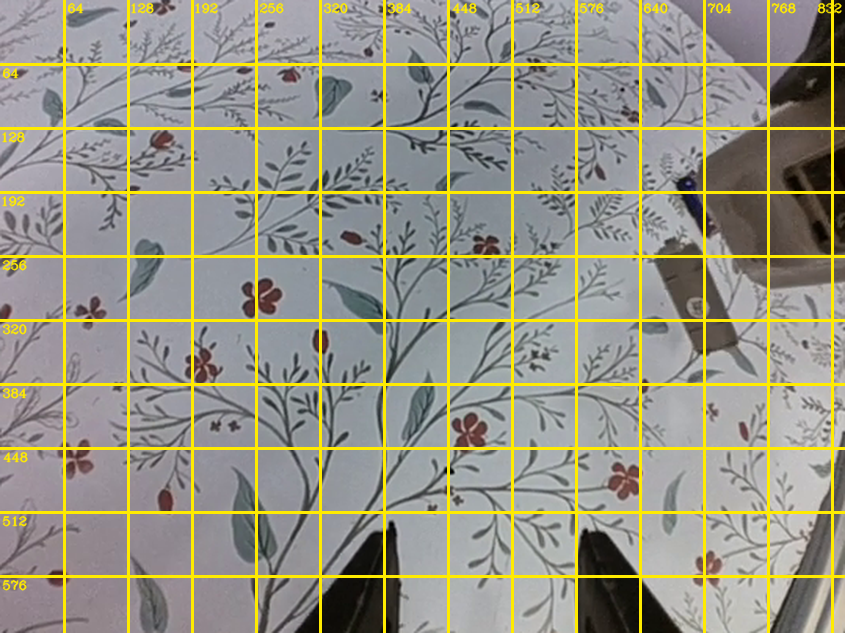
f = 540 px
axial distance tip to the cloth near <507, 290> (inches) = 6.0
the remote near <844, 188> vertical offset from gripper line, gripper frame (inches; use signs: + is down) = -2.4
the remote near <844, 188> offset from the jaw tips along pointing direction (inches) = 1.7
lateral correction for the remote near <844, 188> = right
